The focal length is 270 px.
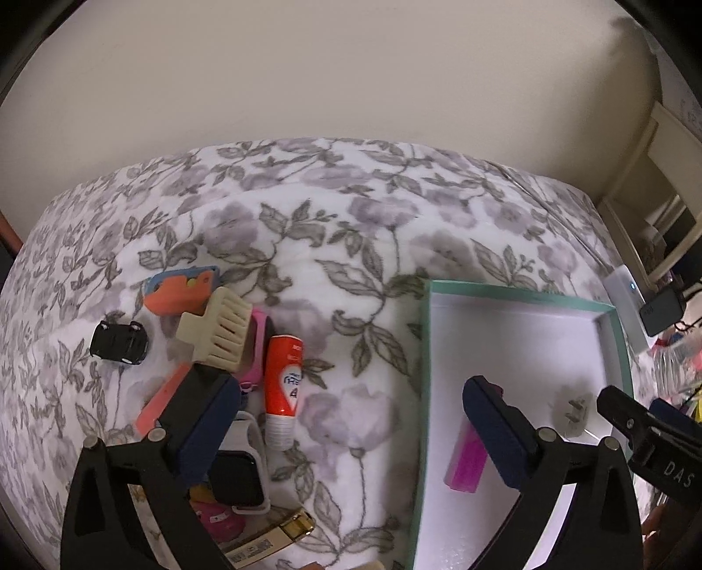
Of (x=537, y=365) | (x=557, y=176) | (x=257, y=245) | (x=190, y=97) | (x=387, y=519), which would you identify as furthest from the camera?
(x=557, y=176)

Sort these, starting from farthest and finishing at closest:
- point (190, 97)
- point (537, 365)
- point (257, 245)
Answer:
point (190, 97), point (257, 245), point (537, 365)

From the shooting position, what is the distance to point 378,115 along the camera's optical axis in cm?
31.5

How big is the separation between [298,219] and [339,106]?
0.662 feet

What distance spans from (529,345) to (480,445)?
0.326 feet

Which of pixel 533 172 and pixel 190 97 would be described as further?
pixel 533 172

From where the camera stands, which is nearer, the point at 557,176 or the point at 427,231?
the point at 427,231

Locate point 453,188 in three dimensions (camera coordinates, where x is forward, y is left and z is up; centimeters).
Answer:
(28.5, -12.4, 13.4)

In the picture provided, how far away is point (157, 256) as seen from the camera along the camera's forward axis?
22.9 cm

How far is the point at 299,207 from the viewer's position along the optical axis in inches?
10.17

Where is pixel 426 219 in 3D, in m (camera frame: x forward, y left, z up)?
(0.256, -0.077, 0.083)

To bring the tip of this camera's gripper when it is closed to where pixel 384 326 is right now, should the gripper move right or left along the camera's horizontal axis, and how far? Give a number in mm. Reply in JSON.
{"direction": "right", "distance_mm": 26}

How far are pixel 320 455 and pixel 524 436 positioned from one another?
0.134m

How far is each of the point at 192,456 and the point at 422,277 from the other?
20.7 centimetres

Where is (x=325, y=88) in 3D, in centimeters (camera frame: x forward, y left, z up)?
(28.2, 3.3, 28.9)

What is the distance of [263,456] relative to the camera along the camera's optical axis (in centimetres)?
14.9

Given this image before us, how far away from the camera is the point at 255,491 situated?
11.1cm

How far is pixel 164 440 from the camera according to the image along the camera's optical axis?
0.061m

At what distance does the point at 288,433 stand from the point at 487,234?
0.852ft

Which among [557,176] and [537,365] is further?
[557,176]

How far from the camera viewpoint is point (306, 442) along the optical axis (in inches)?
6.36

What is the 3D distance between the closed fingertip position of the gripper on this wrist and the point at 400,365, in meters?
0.070

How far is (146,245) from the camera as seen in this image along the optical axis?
237 millimetres

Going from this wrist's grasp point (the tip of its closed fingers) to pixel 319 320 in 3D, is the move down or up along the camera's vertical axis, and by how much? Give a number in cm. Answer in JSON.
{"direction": "up", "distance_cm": 2.0}

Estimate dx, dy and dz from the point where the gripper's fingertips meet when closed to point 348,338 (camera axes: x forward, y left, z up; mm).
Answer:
(67, 1, 7)

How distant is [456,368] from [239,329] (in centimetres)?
15.6

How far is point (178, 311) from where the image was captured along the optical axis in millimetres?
191
